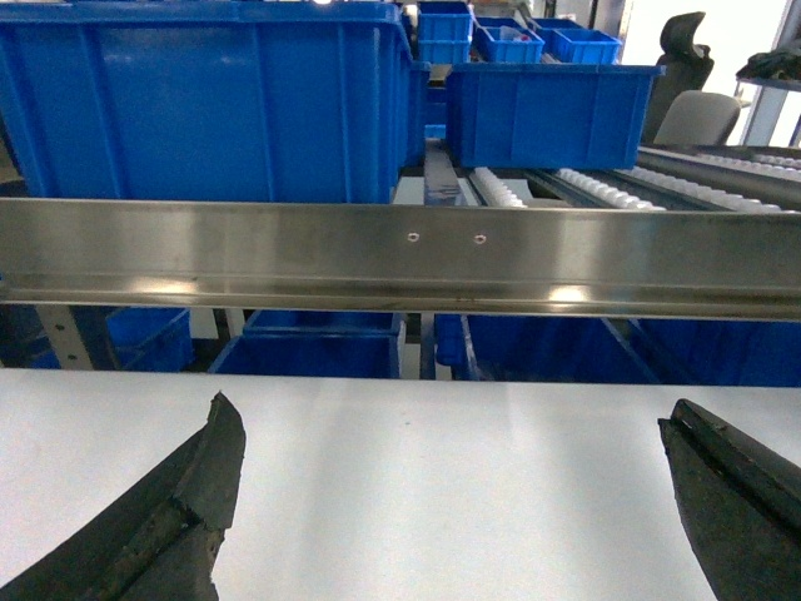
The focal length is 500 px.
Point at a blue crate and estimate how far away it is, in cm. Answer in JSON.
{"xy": [516, 115], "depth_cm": 85.6}
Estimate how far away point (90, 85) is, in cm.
39.3
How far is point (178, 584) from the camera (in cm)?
7.5
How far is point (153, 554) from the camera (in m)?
0.07
